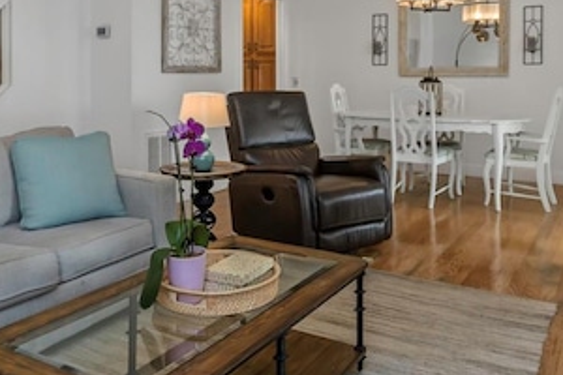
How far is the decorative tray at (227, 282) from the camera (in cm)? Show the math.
Endpoints: (161, 284), (279, 287)
True size ~ 33.7 cm
Apparent size = sqrt((279 - 161)**2 + (287 - 284)**2) = 118 px
Focal length ~ 610 px
Depth = focal length * true size / apparent size = 610 * 33.7 / 118 = 174.2 cm
